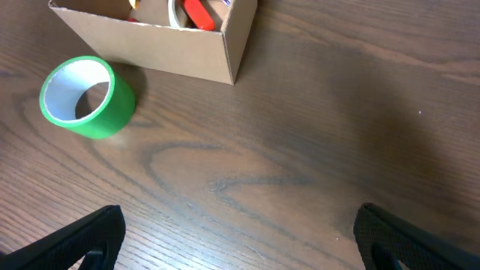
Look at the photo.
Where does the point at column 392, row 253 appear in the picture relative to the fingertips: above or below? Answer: In the picture, the point at column 392, row 253 is below the fingertips.
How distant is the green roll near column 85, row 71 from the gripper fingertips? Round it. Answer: 30 cm away.
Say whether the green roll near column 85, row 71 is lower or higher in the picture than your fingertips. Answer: In the picture, the green roll near column 85, row 71 appears higher than the fingertips.
